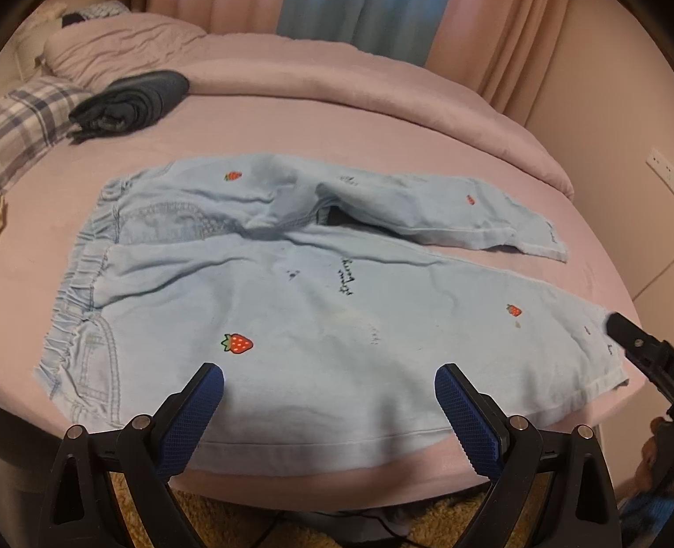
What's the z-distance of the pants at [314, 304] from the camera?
Estimated at 188 mm.
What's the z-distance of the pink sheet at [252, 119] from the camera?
Estimated at 417 mm.
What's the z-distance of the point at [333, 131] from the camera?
Estimated at 440 mm.
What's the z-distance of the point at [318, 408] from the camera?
Estimated at 147 mm.
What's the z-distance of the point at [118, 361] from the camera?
Estimated at 122 mm.
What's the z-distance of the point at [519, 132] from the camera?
Estimated at 694 mm.
